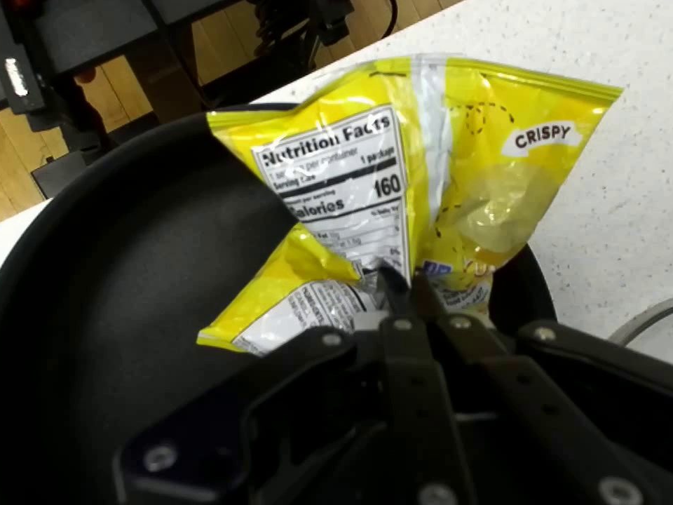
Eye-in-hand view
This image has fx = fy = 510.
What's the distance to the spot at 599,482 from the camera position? 2.8 inches.
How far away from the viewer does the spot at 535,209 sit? 6.3 inches.
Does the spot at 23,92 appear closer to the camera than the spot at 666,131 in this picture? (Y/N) Y.
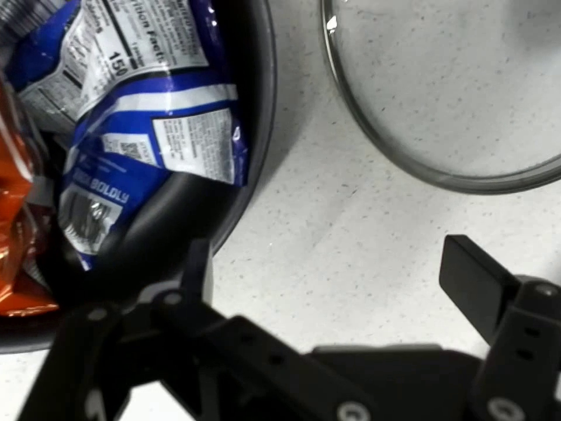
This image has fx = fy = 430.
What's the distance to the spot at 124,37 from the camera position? 7.2 inches.
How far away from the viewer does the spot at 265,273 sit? 12.4 inches.
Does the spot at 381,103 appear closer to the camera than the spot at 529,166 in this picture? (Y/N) Y.
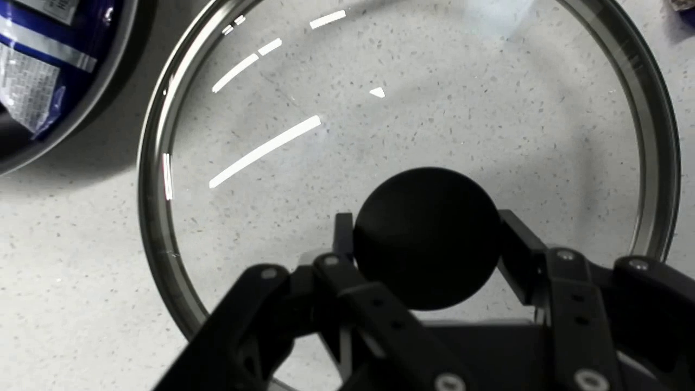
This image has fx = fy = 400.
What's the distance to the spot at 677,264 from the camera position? 11.7 inches.
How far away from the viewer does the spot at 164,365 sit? 12.4 inches.
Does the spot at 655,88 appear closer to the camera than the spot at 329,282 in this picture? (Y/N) N.
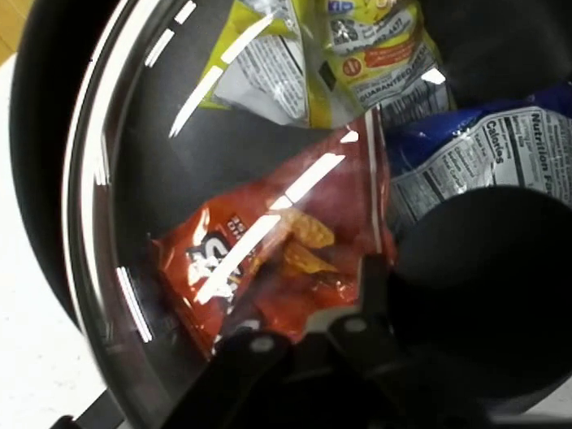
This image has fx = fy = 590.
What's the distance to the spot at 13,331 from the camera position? 14.0 inches.
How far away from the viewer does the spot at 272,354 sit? 4.5 inches.
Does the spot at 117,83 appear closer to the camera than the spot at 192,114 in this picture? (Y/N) Y.
